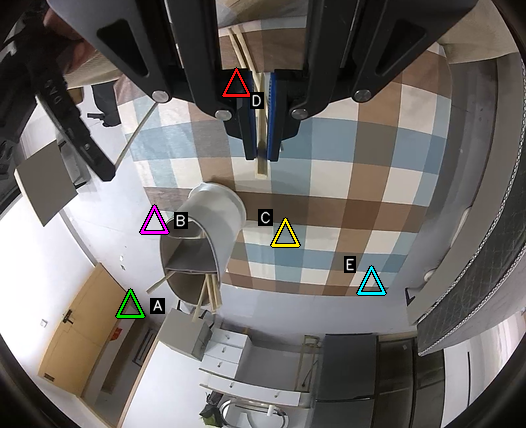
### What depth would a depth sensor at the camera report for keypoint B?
About 1020 millimetres.

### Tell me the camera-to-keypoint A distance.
About 2331 millimetres.

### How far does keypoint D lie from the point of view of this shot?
About 63 millimetres.

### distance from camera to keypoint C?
About 379 millimetres.

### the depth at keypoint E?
About 409 millimetres.

